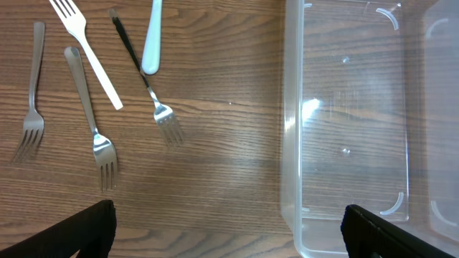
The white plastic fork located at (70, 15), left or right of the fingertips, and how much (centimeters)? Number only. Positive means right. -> -21
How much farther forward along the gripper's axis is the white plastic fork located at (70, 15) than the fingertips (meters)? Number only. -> 0.26
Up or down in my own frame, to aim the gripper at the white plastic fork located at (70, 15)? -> up
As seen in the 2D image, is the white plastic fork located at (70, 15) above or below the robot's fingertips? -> above
